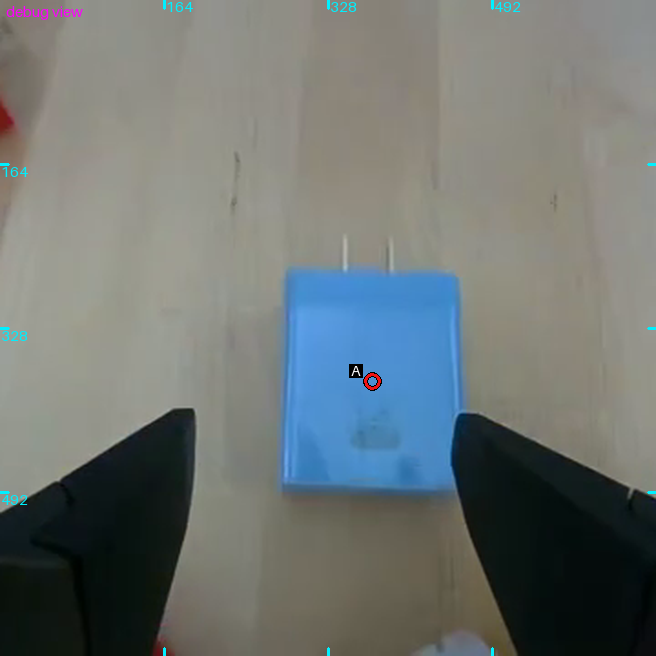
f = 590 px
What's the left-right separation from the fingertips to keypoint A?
1.6 centimetres right
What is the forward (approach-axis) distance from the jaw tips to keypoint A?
3.7 centimetres
